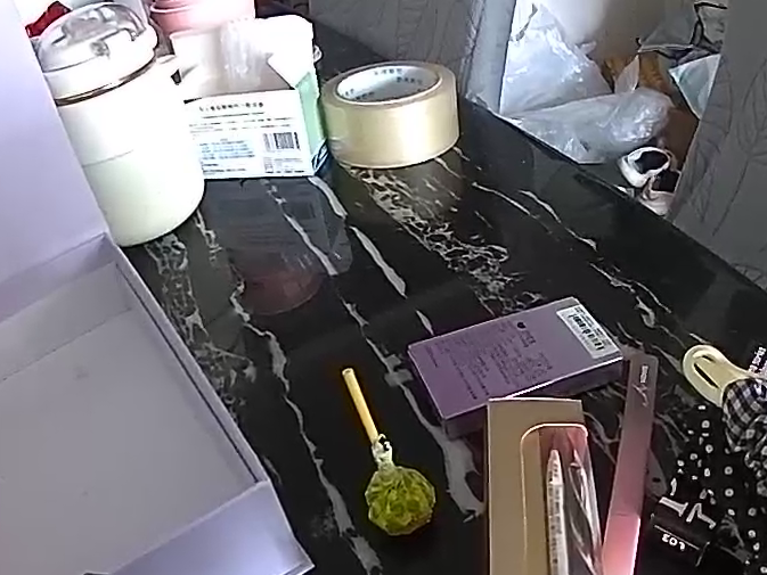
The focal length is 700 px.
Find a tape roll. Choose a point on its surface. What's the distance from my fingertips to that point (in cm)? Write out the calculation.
Where the fingertips would meet: pixel (416, 560), depth ≈ 13.1 cm
Tape roll: pixel (392, 114), depth ≈ 47.0 cm
Ahead = object depth − fingertip depth = 47.0 − 13.1 = 33.9 cm
Right of the fingertips ≈ -1.7 cm
Down from the fingertips ≈ -22.2 cm
Distance = √(ahead² + right² + down²) = √(33.9² + (-1.7)² + (-22.2)²) = 40.6 cm
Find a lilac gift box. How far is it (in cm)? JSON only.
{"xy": [11, 427], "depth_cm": 33.9}
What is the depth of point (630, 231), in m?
0.413
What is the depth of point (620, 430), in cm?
29.2
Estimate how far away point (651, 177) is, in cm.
169.7
